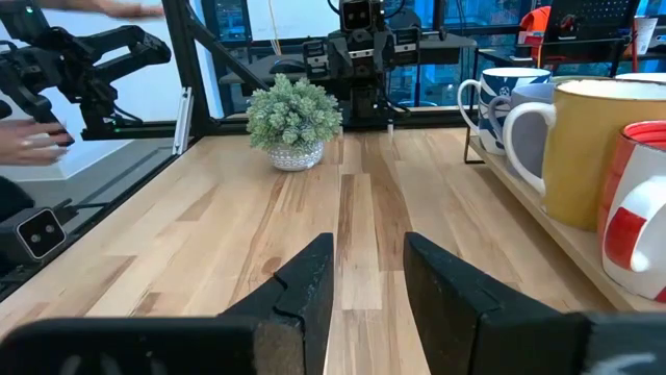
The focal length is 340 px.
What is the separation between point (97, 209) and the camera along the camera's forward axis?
0.462 meters

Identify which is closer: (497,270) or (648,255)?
(648,255)

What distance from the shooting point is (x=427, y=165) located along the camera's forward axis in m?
0.559

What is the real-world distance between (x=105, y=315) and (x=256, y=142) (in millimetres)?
294

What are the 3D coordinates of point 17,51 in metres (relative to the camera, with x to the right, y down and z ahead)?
(-0.567, -0.239, 0.590)

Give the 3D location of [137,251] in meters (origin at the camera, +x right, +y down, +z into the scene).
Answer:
(-0.230, 0.073, 0.383)

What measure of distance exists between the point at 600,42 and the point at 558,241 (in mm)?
2341

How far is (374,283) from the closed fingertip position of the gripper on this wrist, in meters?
0.225

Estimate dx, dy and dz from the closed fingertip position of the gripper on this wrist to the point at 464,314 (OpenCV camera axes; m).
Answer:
(0.014, 0.006, -0.043)

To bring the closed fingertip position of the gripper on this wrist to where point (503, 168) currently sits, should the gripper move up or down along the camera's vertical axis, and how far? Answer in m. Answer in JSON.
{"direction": "up", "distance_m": 0.043}

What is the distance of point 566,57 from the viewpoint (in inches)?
80.56

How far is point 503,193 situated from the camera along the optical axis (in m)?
0.464

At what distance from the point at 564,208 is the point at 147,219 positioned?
1.579 ft

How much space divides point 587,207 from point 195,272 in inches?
14.77

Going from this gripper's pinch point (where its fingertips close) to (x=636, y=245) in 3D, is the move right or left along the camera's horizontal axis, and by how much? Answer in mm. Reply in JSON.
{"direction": "right", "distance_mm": 156}

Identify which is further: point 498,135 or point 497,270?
point 498,135

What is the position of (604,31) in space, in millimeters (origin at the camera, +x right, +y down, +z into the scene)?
(1539, -907, 1947)

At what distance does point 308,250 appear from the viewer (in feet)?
0.293

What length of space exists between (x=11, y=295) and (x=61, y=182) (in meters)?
3.112

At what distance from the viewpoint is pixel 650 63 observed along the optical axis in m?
2.327

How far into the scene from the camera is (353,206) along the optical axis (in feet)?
1.482

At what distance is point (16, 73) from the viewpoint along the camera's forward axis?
58.5 cm

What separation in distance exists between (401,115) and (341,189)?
31.8cm

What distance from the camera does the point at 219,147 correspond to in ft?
2.257

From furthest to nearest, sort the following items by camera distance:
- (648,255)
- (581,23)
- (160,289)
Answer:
(581,23)
(160,289)
(648,255)

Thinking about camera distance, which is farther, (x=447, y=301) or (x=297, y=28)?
(x=297, y=28)

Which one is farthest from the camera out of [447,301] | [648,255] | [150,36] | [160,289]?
[150,36]
